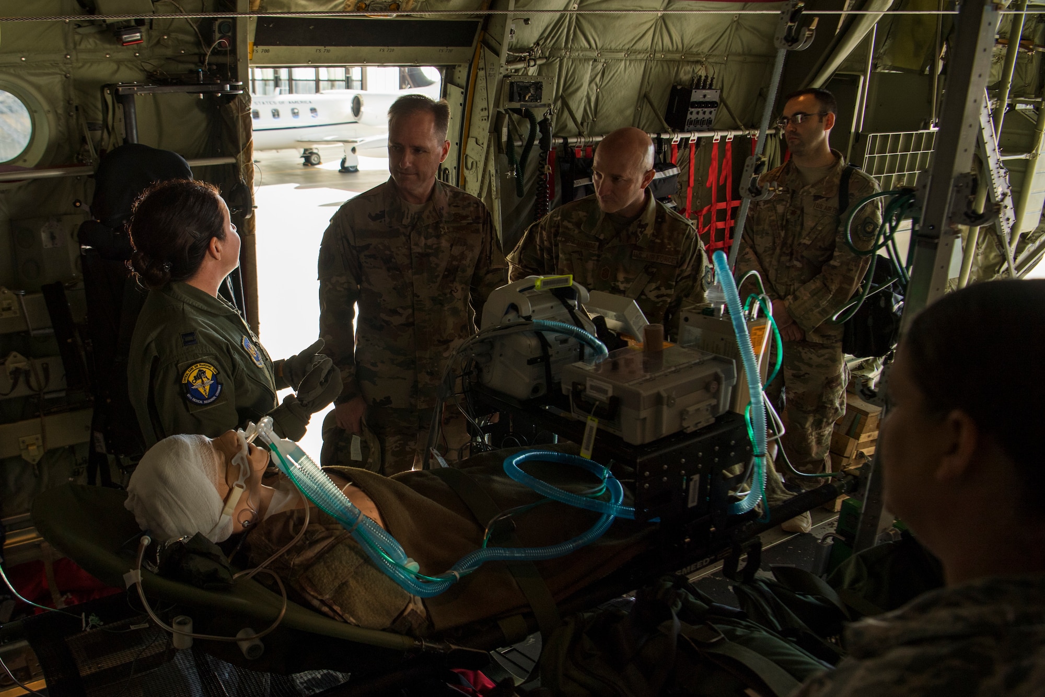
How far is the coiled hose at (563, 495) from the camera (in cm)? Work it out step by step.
Endpoints: (503, 469), (634, 510)
Physical span ≈ 37.1 cm
Apparent span = sqrt((634 - 503)^2 + (510 - 469)^2) = 137 px
Focal length ≈ 750 px
Depth = focal length * physical span / apparent span = 750 * 37.1 / 137 = 203.1 cm
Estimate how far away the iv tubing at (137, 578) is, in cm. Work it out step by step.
Endpoints: (127, 572), (275, 628)
Physical span ≈ 34.4 cm
Apparent span = sqrt((275 - 127)^2 + (628 - 572)^2) = 158 px
Depth = focal length * physical span / apparent span = 750 * 34.4 / 158 = 163.3 cm
